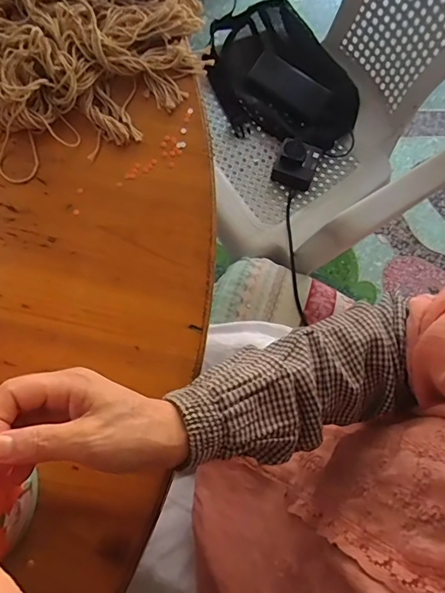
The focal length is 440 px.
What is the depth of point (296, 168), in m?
0.761
